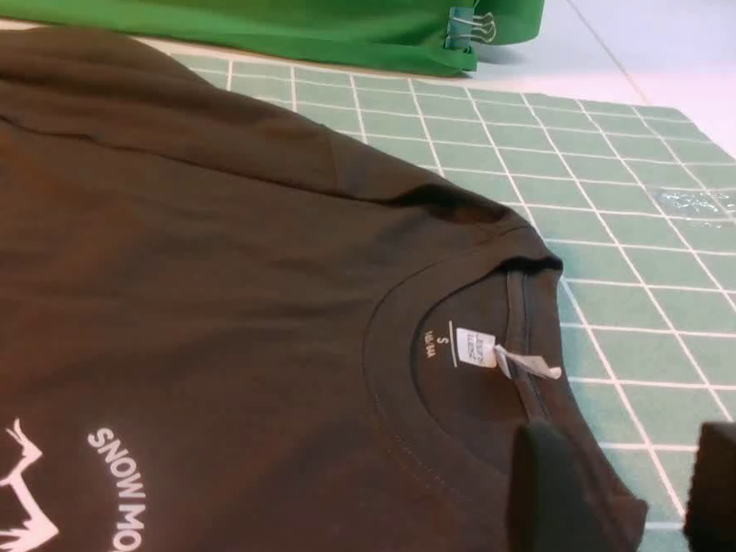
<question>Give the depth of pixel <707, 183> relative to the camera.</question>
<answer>Its depth is about 0.588 meters.</answer>
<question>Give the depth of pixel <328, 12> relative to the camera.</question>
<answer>Its depth is about 0.665 meters.</answer>
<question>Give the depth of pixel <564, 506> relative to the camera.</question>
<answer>Its depth is about 0.087 meters.</answer>
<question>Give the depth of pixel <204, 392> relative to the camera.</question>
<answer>Its depth is about 0.312 meters.</answer>
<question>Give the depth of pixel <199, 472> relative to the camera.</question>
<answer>Its depth is about 0.281 meters.</answer>
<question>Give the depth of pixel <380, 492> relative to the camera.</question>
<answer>Its depth is about 0.287 meters.</answer>
